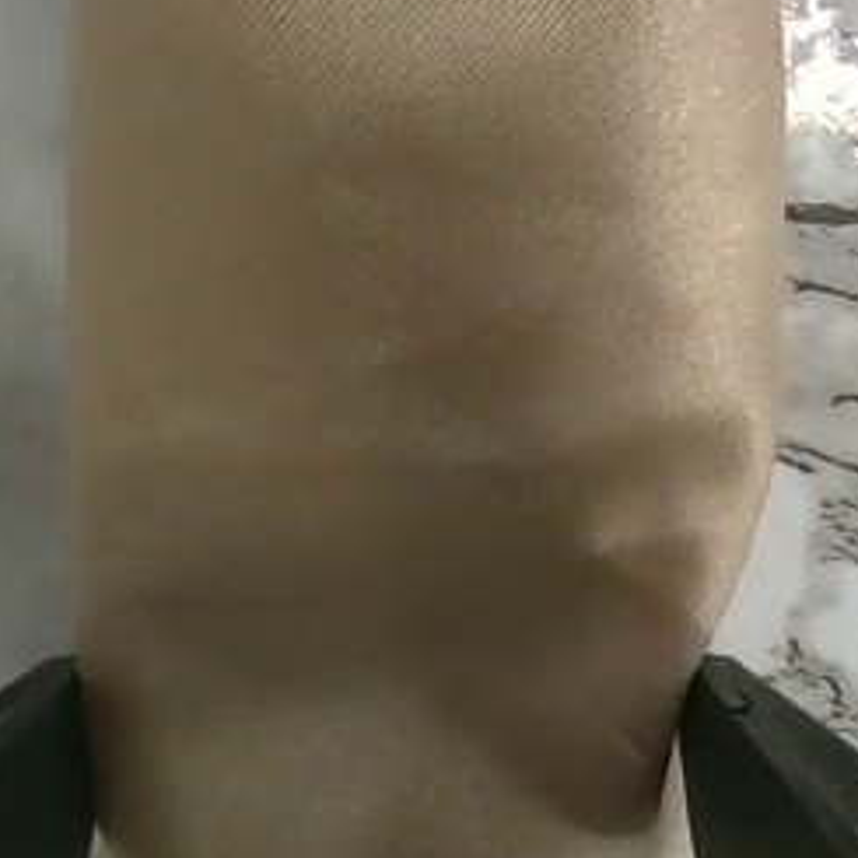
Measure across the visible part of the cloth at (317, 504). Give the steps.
Actual span ≈ 6.4 cm
Edges: (75, 504), (758, 504)
Span in pixels = 758 - 75 = 683 px
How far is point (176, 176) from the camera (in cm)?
10.5
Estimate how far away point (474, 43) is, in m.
0.097
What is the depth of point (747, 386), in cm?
12.3
